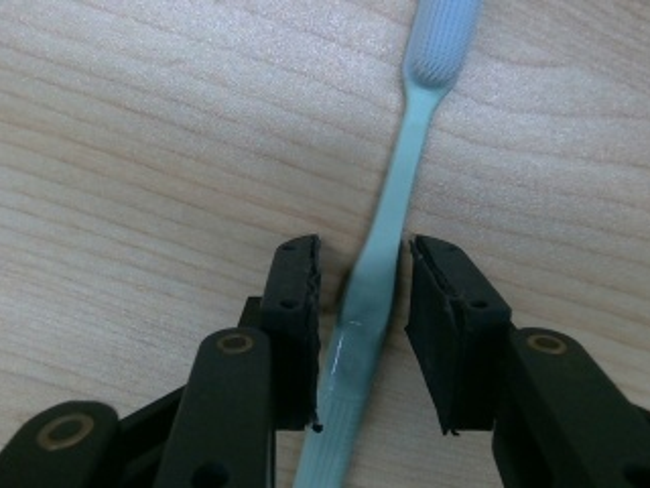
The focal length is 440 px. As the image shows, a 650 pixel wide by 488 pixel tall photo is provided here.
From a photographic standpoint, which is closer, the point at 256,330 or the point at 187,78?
the point at 256,330

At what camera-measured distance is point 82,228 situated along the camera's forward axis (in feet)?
0.361

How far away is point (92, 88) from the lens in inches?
4.06

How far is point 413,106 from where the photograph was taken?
100 mm

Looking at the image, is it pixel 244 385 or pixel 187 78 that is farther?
pixel 187 78

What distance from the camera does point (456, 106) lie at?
0.102 m

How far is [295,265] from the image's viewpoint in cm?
8.0

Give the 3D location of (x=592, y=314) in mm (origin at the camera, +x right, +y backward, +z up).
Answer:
(68, -111, -18)

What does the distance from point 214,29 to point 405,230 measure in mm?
64

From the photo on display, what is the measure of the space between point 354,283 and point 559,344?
0.048 m

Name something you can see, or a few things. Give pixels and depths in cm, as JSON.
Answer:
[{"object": "pale blue-green toothbrush", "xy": [397, 192], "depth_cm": 10.4}]

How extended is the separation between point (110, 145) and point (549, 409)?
104 millimetres

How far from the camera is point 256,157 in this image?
105 mm

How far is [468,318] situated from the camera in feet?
0.225

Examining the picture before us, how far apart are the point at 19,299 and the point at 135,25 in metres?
0.075

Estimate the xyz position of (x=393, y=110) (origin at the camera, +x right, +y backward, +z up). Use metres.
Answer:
(0.016, -0.102, 0.031)

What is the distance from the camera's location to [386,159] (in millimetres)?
104
